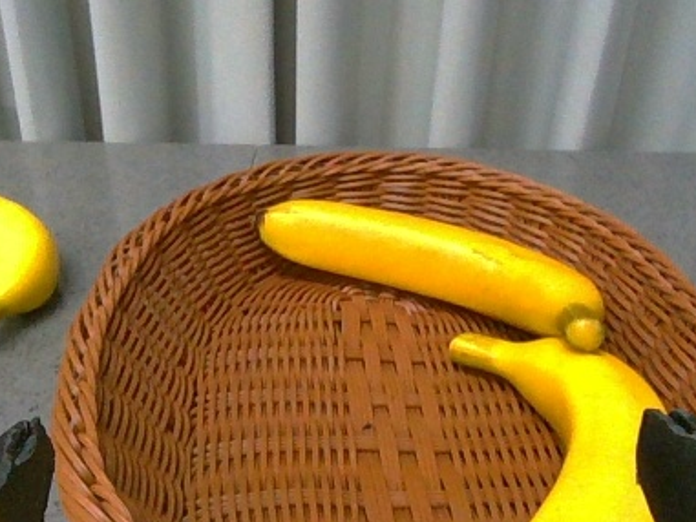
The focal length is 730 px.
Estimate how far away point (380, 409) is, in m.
0.327
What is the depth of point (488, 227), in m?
0.411
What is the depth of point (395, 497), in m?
0.283
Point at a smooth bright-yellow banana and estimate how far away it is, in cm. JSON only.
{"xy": [488, 274], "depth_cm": 35.9}
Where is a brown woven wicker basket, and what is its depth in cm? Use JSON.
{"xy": [296, 490], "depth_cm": 28.6}
